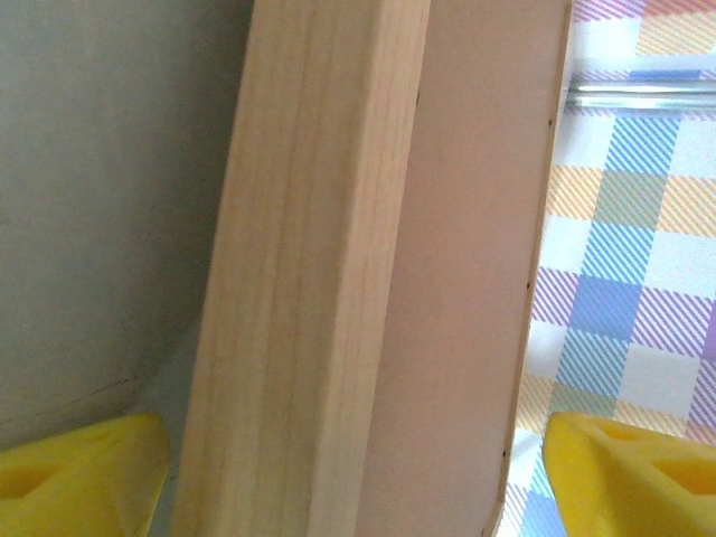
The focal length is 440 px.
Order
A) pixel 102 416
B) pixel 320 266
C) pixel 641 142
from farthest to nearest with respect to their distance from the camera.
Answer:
pixel 641 142
pixel 102 416
pixel 320 266

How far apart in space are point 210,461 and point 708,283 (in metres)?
0.769

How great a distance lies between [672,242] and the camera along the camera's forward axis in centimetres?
65.0

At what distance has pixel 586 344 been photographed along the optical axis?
0.678 metres

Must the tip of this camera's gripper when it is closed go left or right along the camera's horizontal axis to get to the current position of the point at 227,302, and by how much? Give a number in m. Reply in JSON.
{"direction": "left", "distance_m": 0.021}

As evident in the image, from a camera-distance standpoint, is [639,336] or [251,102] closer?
[251,102]

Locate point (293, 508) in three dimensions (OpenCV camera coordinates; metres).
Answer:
(-0.009, 0.037, 0.068)

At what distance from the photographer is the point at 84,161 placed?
3.01 inches

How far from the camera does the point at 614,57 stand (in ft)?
2.071

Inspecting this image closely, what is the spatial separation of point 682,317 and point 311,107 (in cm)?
74.9

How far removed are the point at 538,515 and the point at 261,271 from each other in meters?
0.773

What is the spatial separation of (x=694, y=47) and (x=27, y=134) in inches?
30.28

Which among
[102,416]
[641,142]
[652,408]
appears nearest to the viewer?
[102,416]

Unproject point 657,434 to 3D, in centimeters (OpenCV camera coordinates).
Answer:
(5.5, 2.9, 7.8)

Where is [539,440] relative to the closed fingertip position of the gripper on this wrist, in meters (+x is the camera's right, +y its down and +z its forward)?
(0.295, 0.233, 0.593)

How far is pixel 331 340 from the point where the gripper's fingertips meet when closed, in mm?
36

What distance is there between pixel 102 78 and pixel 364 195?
5.1 centimetres

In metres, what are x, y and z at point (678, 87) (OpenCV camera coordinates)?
(0.489, -0.272, 0.650)

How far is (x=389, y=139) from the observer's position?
0.073 meters

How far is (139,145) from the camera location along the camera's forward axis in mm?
85

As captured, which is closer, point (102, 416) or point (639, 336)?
point (102, 416)

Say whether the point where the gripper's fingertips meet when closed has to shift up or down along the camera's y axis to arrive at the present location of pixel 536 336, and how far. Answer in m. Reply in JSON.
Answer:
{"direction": "down", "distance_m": 0.072}

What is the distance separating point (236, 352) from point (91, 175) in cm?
4.2

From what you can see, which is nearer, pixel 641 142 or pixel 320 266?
pixel 320 266

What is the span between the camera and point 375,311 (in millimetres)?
75

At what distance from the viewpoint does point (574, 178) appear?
723 millimetres

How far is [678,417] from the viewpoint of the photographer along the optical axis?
61.4 cm
